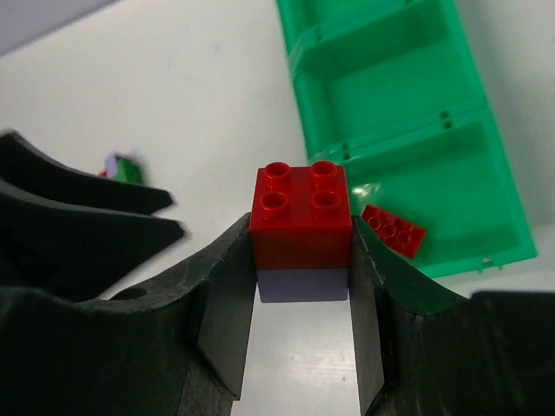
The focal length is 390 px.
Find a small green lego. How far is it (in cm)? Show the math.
Pixel: (125, 168)
Edges: (117, 168), (142, 174)
Apparent span = sqrt((142 - 117)^2 + (174 - 168)^2) = 26 px
Physical span ≈ 3.2 cm
Depth = focal length * physical span / apparent span = 390 * 3.2 / 26 = 48.0 cm
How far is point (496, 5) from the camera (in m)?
0.391
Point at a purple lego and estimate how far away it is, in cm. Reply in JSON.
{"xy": [302, 284], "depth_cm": 13.7}
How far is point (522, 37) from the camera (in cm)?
37.7
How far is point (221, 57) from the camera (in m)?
0.513
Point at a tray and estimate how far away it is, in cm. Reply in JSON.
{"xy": [390, 66], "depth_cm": 41.6}
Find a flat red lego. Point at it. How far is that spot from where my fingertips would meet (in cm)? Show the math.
Where the fingertips would meet: at (304, 222), depth ≈ 14.9 cm
Flat red lego: at (393, 230), depth ≈ 37.3 cm
Forward = object depth - fingertip depth = 37.3 - 14.9 = 22.4 cm
Right of the fingertips ≈ 7.7 cm
Down from the fingertips ≈ 3.5 cm
Distance = sqrt(forward^2 + right^2 + down^2) = sqrt(22.4^2 + 7.7^2 + 3.5^2) = 23.9 cm
